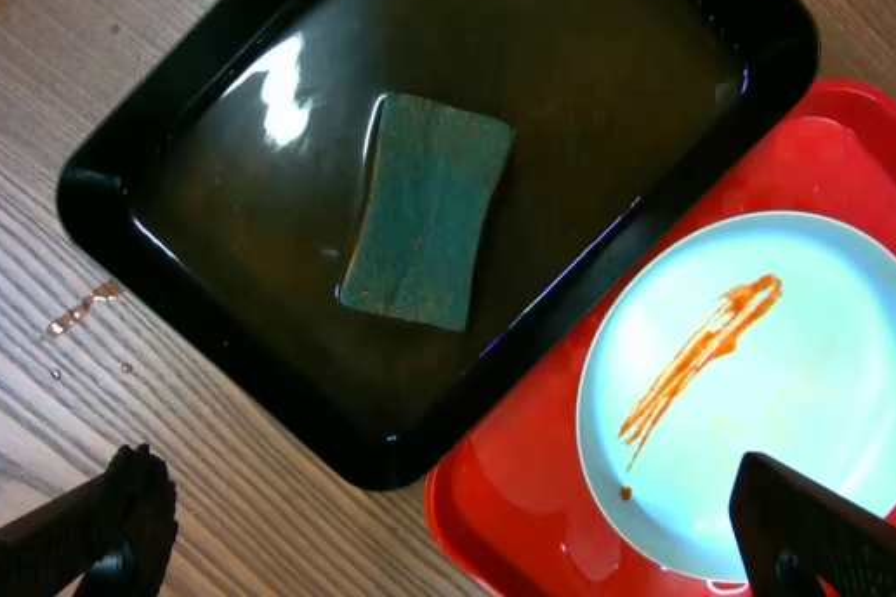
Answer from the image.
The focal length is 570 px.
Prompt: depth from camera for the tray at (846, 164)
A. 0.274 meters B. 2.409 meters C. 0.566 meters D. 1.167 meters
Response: A. 0.274 meters

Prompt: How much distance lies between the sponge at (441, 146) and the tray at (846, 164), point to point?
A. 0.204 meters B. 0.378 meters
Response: A. 0.204 meters

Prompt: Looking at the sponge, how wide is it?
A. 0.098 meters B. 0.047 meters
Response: B. 0.047 meters

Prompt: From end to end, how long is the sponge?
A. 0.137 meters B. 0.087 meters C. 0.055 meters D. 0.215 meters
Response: B. 0.087 meters

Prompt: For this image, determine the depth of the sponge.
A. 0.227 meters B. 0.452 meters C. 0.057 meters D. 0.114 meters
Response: A. 0.227 meters

